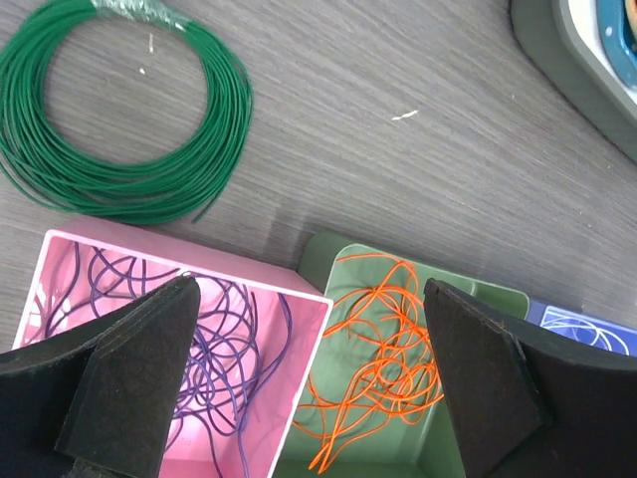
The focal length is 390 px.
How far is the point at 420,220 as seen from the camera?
0.330m

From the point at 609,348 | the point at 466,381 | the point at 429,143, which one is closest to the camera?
the point at 466,381

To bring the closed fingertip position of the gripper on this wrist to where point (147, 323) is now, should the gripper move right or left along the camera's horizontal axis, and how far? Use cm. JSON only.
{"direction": "left", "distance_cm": 4.3}

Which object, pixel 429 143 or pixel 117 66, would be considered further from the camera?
pixel 429 143

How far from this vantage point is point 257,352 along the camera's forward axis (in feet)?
0.952

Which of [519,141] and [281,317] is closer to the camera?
[281,317]

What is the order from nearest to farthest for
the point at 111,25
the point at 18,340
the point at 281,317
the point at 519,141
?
the point at 18,340 < the point at 111,25 < the point at 281,317 < the point at 519,141

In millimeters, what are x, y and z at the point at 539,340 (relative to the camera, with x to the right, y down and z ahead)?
(49, 22, 86)

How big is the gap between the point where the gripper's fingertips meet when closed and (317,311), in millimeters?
93

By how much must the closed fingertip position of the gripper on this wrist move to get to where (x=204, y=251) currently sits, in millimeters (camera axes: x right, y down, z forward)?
(-71, -12, 102)

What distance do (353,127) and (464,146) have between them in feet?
0.348

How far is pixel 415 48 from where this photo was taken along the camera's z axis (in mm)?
300

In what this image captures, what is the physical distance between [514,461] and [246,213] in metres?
0.223

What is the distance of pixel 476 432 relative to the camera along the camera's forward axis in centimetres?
10.3

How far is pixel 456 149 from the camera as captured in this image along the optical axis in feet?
1.085

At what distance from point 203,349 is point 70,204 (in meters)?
0.120

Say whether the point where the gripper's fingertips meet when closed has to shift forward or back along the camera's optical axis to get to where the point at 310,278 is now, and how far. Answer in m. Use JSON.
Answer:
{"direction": "forward", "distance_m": 0.119}

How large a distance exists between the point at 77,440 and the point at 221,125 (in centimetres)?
21.2

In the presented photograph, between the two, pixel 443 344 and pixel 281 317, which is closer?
pixel 443 344

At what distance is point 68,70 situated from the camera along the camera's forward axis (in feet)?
0.730

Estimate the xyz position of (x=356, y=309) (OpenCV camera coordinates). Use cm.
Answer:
(3.1, 5.6, 32.2)

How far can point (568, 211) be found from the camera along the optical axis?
395 mm

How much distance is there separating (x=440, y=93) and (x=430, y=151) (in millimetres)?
47

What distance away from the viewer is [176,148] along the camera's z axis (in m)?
0.251

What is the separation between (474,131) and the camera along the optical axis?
334mm

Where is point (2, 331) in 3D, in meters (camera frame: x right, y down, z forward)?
(-0.192, 0.054, 0.234)

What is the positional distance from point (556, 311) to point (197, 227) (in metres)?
0.280
